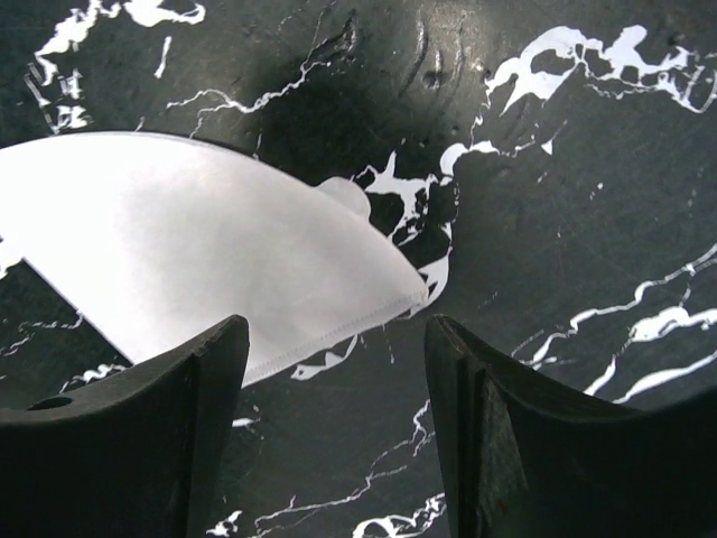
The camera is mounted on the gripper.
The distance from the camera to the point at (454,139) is 13.0 cm.
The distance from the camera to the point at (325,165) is 13.4 cm.
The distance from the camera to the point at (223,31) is 11.7 cm.
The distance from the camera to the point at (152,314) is 16.3 cm.
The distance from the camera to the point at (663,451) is 4.3 cm.
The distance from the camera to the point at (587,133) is 12.9 cm.
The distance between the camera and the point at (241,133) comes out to 13.0 cm.
